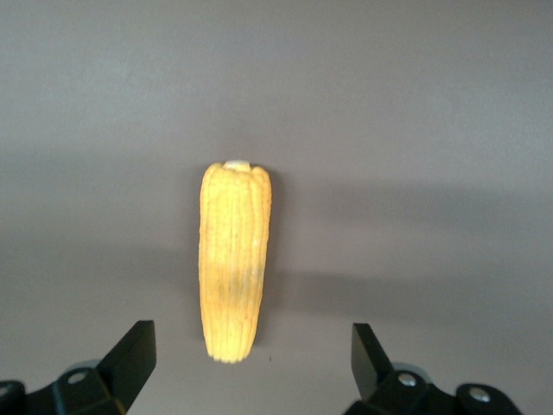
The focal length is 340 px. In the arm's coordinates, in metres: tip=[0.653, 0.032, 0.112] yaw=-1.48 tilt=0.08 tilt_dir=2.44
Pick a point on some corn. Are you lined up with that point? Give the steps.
Corn: pixel (234, 260)
Going straight down, the gripper lands at: (272, 257)
Error right in the image: about -0.023 m
Error up in the image: about 0.012 m
Image right, in the arm's axes = (cos(yaw), sin(yaw)) = (cos(-1.48), sin(-1.48)) = (0.091, -0.996)
Image up, in the arm's axes = (-sin(yaw), cos(yaw)) = (0.996, 0.091)
Move = error right * image right + error up * image up = -0.023 * (0.091, -0.996) + 0.012 * (0.996, 0.091) = (0.010, 0.024) m
Goal = tip + move = (0.653, 0.032) + (0.010, 0.024) = (0.663, 0.056) m
Length of the move = sqrt(0.010^2 + 0.024^2) = 0.026 m
Lined up (within 0.02 m)? 0.026 >= 0.02, so no
